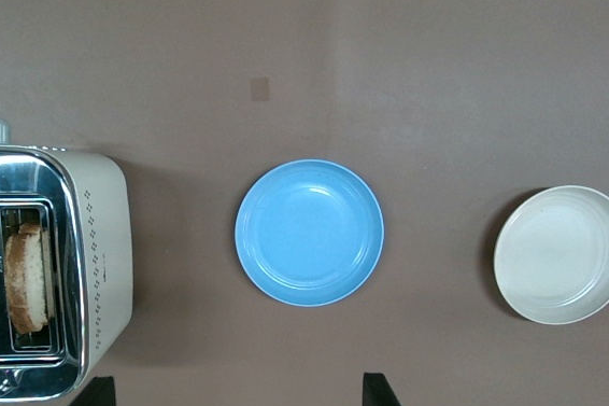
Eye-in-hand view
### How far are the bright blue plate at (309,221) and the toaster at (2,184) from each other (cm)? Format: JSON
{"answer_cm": 35.3}

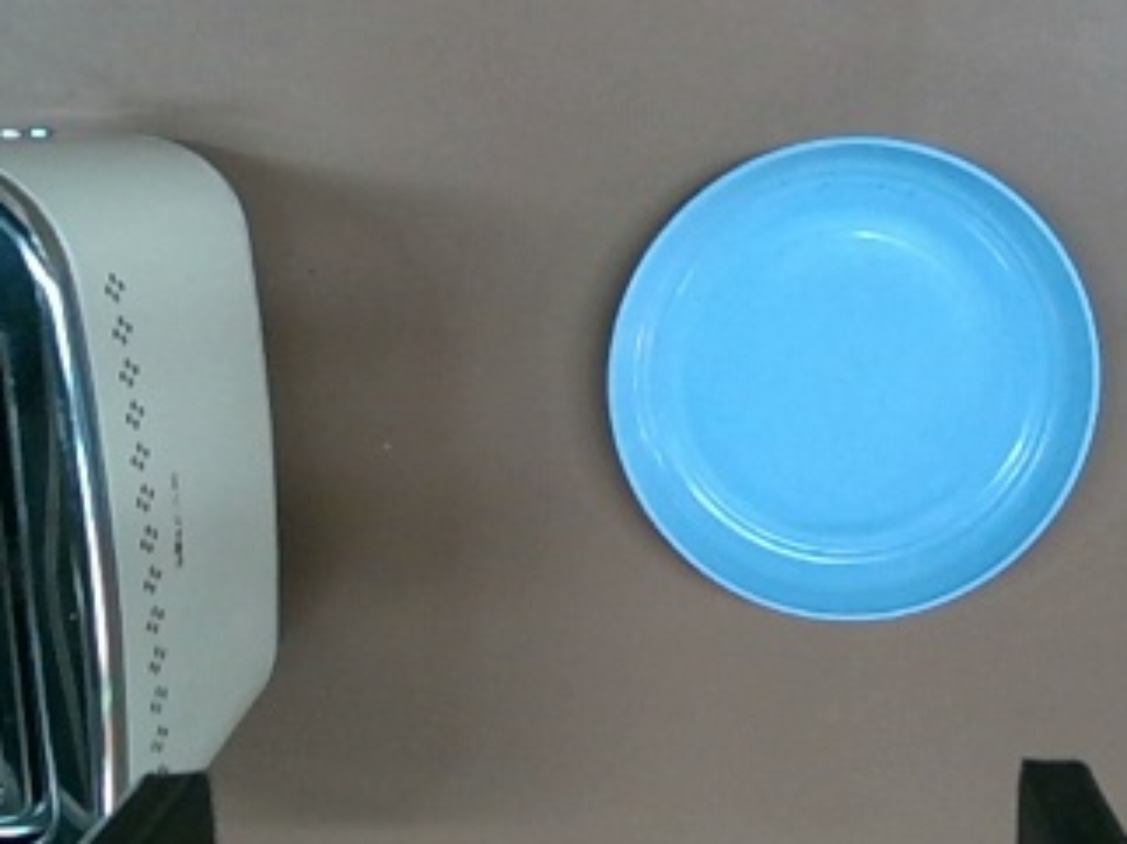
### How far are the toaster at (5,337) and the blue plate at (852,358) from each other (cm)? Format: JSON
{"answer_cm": 31.4}

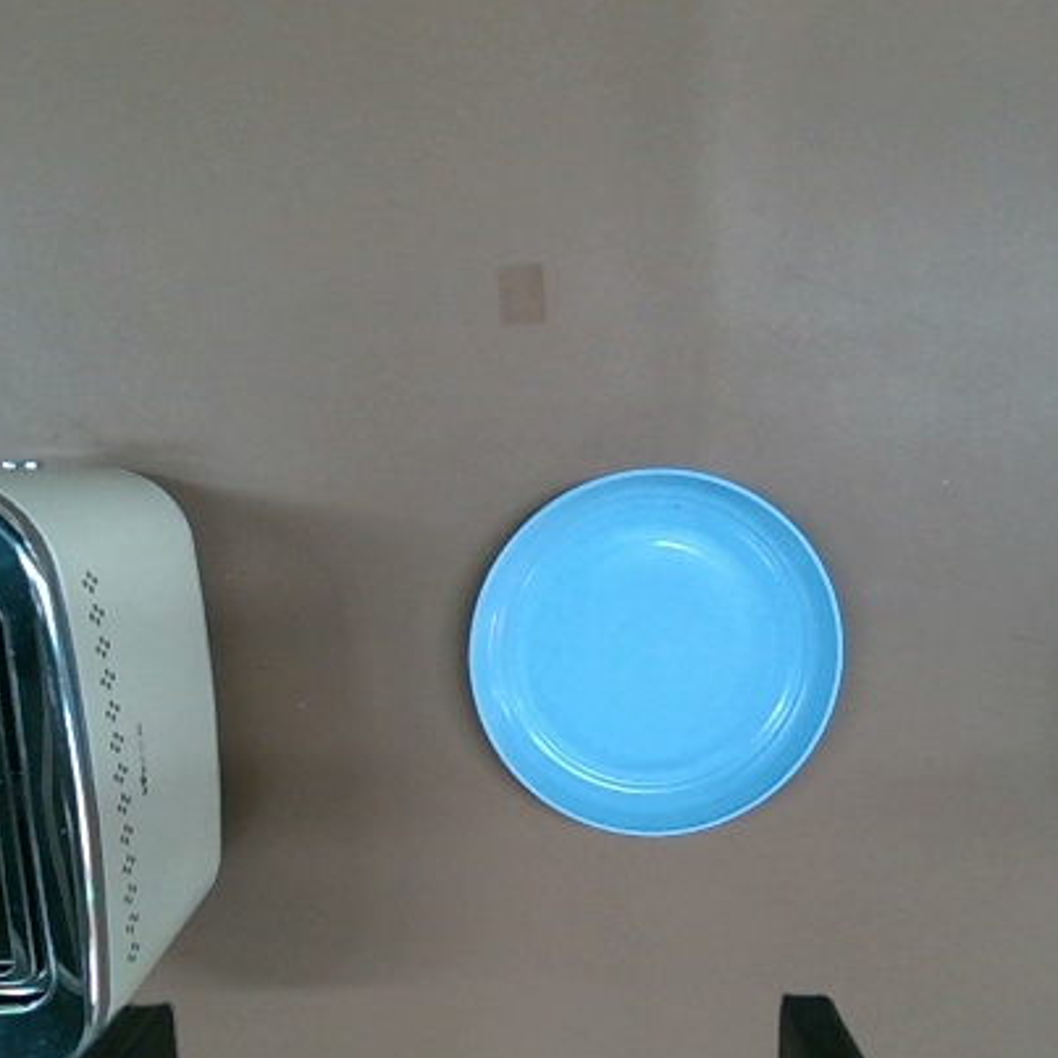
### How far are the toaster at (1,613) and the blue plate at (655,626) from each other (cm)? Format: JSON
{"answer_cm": 31.4}

